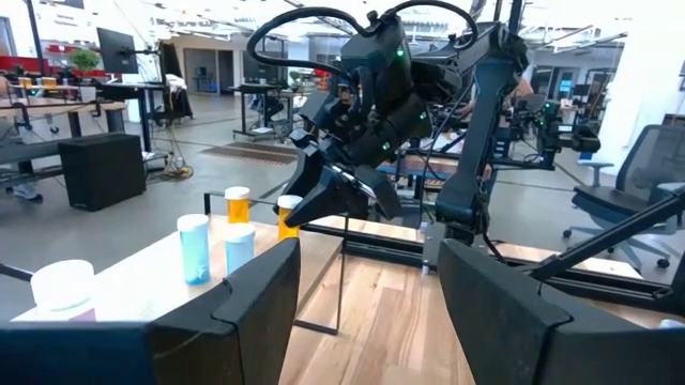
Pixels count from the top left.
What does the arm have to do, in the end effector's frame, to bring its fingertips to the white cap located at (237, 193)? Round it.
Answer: left 13 cm, down 8 cm and forward 28 cm
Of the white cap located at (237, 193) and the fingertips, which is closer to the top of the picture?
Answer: the white cap located at (237, 193)
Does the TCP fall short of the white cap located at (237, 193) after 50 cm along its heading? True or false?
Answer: false
